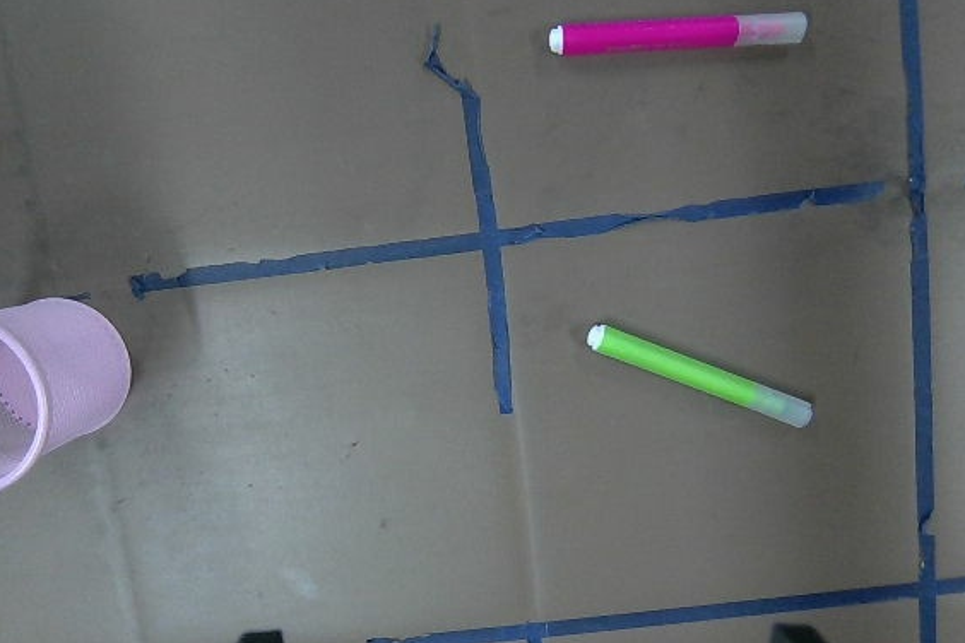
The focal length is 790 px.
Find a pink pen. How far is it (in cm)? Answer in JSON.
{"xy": [728, 29], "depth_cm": 41.6}
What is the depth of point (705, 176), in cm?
44.0
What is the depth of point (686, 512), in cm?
47.2
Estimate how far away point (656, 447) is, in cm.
46.6
